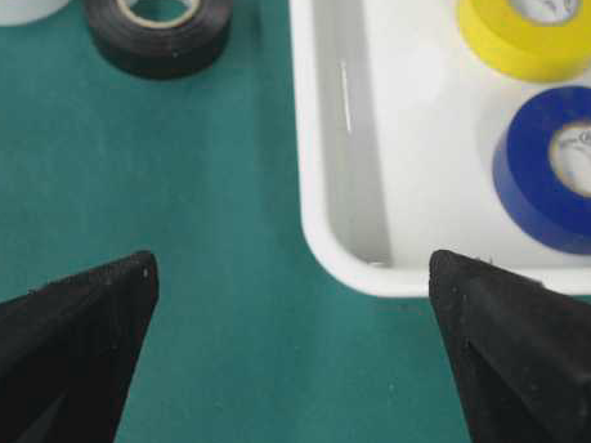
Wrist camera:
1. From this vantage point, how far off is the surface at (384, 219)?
I'd estimate 14.0 inches.
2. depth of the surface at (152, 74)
Estimated at 14.6 inches.
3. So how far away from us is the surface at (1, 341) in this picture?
Close to 4.0 inches.
